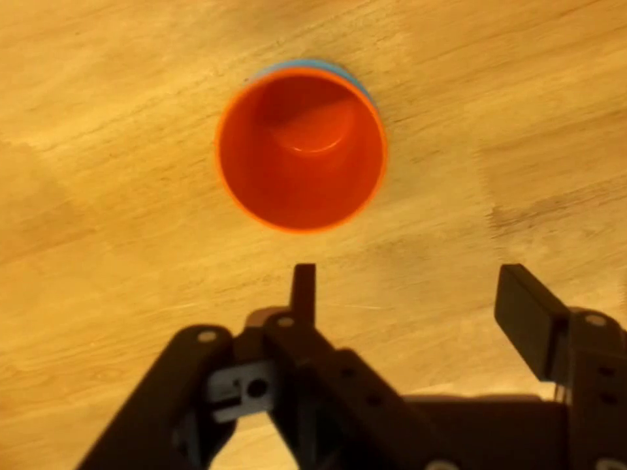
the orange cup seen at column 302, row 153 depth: 30.8 centimeters
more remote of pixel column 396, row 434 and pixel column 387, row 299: pixel column 387, row 299
